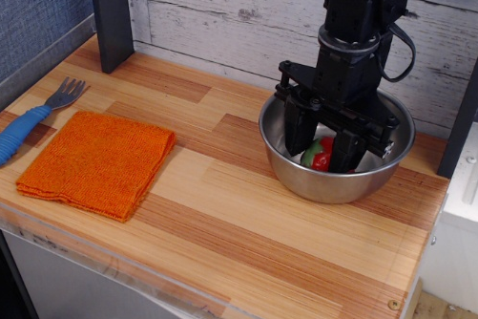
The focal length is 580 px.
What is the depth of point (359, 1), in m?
0.355
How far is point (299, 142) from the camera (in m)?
0.458
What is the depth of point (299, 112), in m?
0.431
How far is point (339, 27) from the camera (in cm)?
37.3
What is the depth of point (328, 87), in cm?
40.2
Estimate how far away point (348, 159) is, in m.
0.416
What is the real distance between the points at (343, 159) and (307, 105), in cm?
5.0
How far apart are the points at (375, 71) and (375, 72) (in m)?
0.001
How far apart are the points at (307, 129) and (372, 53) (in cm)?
8.6
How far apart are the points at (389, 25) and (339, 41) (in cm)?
3.3
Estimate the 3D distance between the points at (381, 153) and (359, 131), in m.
0.021
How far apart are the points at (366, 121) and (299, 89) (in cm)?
5.8
